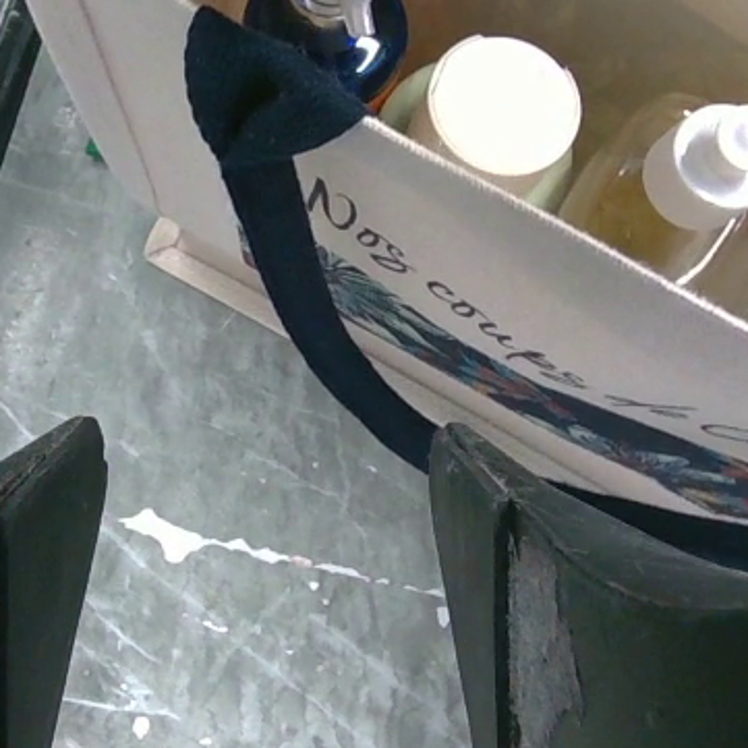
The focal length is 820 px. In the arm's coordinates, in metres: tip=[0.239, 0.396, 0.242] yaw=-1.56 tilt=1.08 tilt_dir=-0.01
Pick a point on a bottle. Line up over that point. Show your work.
Bottle: at (326, 1)
Going straight down, the gripper lands at: (274, 470)
Offset right in the image ≈ 0.013 m
Offset up in the image ≈ 0.132 m
Image right, in the arm's axes = (cos(yaw), sin(yaw)) = (cos(-1.56), sin(-1.56)) = (0.011, -1.000)
Image up, in the arm's axes = (-sin(yaw), cos(yaw)) = (1.000, 0.011)
Move = offset right × image right + offset up × image up = 0.013 × (0.011, -1.000) + 0.132 × (1.000, 0.011) = (0.132, -0.012) m
New position = tip + move = (0.239, 0.396) + (0.132, -0.012) = (0.371, 0.384) m
Distance to move = √(0.132² + (-0.012)²) = 0.133 m
Lined up to begin with (within 0.02 m)? 0.133 ≥ 0.02, so no
